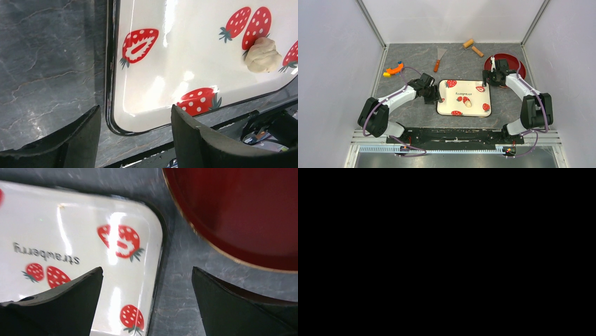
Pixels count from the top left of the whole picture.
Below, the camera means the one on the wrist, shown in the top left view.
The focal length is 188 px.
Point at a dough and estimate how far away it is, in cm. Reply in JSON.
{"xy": [262, 55], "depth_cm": 22.4}
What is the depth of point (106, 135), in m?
0.222
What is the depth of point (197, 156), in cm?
8.3
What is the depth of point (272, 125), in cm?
43.2
